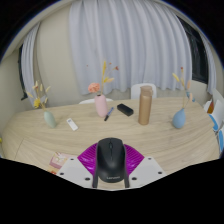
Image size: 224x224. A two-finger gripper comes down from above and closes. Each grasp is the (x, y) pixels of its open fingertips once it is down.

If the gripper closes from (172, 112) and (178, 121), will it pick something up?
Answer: No

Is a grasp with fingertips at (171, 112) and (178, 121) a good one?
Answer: No

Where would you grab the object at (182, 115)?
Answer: [[179, 98], [187, 106]]

